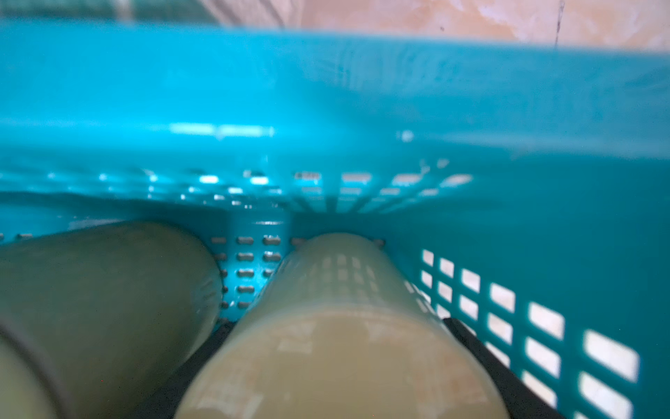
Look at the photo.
depth to point 376,22: 5.1 inches
estimated 3D distance, point 263,320 to point 268,215: 3.4 inches
nearest pick (point 522,325, point 575,23): Point 522,325
range to point 304,237: 5.3 inches
point-to-point distance point 575,23–point 304,237: 7.6 inches
measured distance point 508,344 to point 522,325: 0.4 inches
